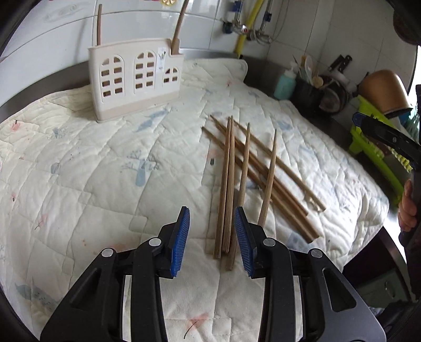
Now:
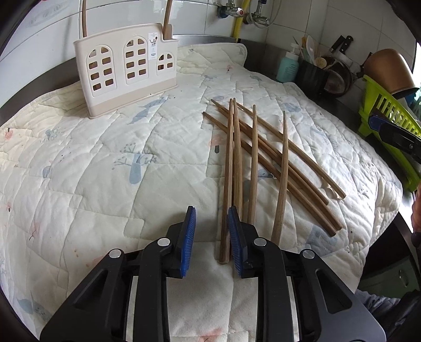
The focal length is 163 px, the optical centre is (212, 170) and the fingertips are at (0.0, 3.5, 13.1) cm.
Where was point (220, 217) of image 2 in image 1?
[212, 219]
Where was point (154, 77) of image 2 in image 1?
[160, 89]
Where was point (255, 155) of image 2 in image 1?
[245, 168]
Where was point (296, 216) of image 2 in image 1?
[276, 223]
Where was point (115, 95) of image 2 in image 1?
[122, 103]
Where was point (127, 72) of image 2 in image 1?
[135, 83]
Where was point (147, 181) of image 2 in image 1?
[151, 185]
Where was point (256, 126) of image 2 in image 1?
[248, 143]
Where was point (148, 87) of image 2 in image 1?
[154, 98]
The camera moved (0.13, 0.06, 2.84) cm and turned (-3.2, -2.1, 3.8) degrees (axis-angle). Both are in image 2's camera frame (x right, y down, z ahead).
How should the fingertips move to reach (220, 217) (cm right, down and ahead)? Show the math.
In image 1: (212, 219)
Lens distortion: small
Without the rotation = (212, 219) rotated by (3.2, 2.1, -3.8) degrees = (221, 209)
Shift in y = 209 - 217 = -8 px, too small to triangulate
Depth ≈ 13.2 cm
Right of the camera ≈ 0.7 cm
Down from the camera ≈ 4.0 cm
Offset = (right, down, depth) - fingertips = (0.7, 4.0, 13.2) - (0.0, 3.5, 13.1) = (0.7, 0.5, 0.1) cm
Would the fingertips close on that exact spot? yes
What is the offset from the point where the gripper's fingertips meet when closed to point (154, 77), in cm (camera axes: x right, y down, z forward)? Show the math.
In image 1: (160, 89)
Lens distortion: too large to triangulate
Depth ≈ 25.0 cm
Right of the camera ≈ -10.5 cm
Down from the camera ≈ -17.1 cm
Offset = (right, down, depth) - fingertips = (-10.5, -17.1, 25.0) - (0.0, 3.5, 13.1) = (-10.5, -20.6, 11.9) cm
Would the fingertips close on that exact spot? no
